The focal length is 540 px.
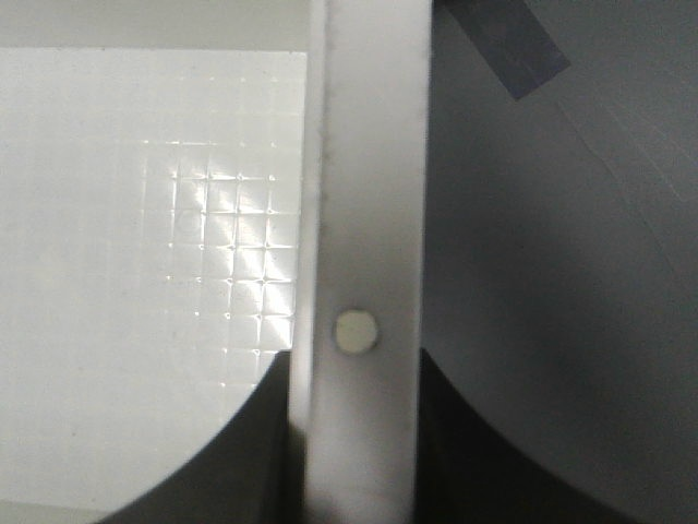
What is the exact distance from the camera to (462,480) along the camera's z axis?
0.071 meters

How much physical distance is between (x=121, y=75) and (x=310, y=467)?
1.095 feet

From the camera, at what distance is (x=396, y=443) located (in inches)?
2.83

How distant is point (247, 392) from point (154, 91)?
0.208m

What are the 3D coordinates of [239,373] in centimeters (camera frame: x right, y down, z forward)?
(-7.6, 9.0, 37.8)

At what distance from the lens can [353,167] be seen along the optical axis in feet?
0.262

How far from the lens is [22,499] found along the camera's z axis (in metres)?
0.486

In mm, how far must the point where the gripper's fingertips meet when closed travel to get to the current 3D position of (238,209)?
253

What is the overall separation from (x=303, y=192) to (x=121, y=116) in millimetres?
290

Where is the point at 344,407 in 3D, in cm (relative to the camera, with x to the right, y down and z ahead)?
(-0.1, 2.2, 7.3)

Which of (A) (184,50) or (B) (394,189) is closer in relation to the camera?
(B) (394,189)

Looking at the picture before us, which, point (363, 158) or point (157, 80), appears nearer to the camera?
point (363, 158)

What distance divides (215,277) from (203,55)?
0.149m

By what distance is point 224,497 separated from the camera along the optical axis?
2.79 inches

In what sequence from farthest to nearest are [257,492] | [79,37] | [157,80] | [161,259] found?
[79,37] → [157,80] → [161,259] → [257,492]

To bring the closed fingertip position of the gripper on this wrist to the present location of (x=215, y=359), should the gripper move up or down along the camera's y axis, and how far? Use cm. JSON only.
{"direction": "down", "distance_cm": 2.9}

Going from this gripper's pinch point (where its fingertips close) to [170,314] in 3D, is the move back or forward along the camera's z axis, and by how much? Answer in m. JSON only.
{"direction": "forward", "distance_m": 0.162}

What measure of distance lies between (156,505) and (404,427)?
32mm

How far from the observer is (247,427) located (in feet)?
0.276

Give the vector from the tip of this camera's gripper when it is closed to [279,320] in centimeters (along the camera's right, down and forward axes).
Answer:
(-5.3, 2.9, 29.9)

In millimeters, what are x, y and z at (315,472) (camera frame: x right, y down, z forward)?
(-4, 31, 74)

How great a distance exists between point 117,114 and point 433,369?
295mm

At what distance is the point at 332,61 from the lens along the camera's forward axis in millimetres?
81

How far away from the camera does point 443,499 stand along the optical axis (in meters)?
0.070

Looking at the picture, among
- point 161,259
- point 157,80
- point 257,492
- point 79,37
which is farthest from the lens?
point 79,37

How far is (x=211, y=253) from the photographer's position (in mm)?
363

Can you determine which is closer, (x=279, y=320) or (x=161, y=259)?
(x=161, y=259)
